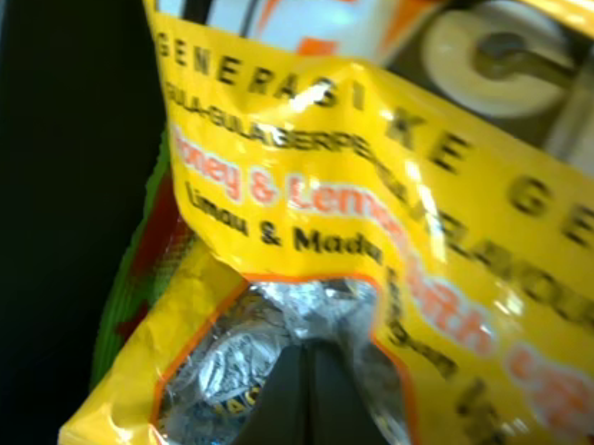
- distance camera the spot at pixel (6, 336)
(in mm) Roughly is fine.
- The spot at pixel (6, 336) sits about 108 mm away.
- In this picture, how far from the camera is the spot at pixel (494, 132), in mm? Roughly is fine.
- 64 mm, roughly.
- Say the depth of the spot at pixel (219, 308). (in mm) Roughly is fine.
- The depth is 105 mm.
